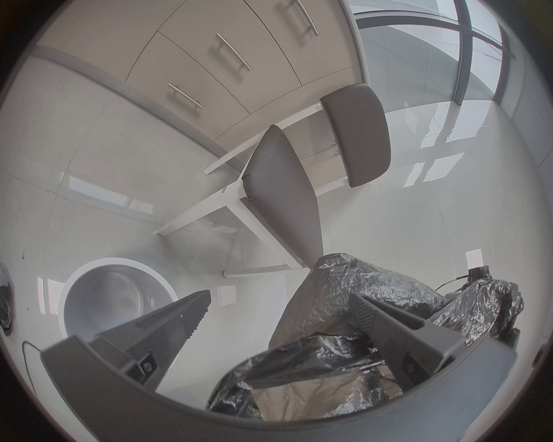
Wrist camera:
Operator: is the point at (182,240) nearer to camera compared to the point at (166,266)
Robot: no
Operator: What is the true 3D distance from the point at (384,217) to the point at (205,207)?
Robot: approx. 102.4 cm
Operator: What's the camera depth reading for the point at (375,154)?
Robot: approx. 47.5 cm
